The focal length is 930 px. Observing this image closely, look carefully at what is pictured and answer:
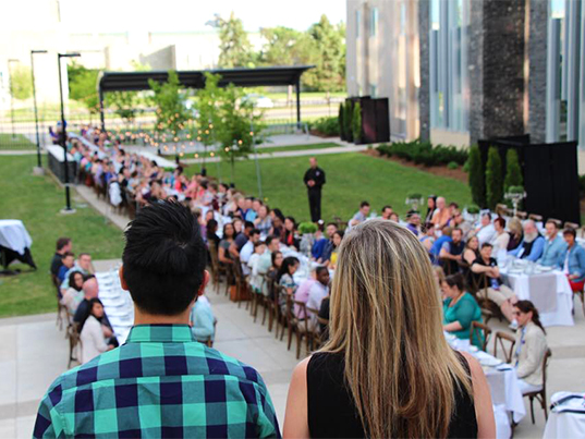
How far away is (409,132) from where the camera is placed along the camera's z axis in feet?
139

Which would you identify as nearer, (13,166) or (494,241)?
(494,241)

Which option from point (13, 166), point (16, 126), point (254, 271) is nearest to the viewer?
point (254, 271)

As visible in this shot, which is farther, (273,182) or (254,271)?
(273,182)

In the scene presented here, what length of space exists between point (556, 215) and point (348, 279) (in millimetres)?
19879

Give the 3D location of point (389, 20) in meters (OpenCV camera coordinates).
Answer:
(4.63, -9.51, 44.22)

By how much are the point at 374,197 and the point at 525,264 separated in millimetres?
13772

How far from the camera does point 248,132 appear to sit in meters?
29.9

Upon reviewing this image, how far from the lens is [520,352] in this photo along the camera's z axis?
9706 mm

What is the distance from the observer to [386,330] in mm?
2400

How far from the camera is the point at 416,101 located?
1653 inches

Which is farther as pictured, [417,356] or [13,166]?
[13,166]

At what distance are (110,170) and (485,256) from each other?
17.2 metres

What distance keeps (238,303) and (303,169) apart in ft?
63.6

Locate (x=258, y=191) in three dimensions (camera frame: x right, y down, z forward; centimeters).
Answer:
(-109, -91, 2988)

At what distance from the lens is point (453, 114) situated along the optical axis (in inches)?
1428

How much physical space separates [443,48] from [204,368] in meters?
35.4

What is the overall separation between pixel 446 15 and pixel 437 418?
116 ft

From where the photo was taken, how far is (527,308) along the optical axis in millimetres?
9276

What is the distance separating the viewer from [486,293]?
44.4 ft

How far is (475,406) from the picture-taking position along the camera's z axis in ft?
8.05

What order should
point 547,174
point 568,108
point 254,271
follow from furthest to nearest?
point 568,108 → point 547,174 → point 254,271

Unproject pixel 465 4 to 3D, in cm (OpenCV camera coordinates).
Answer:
(633, -784, 3389)
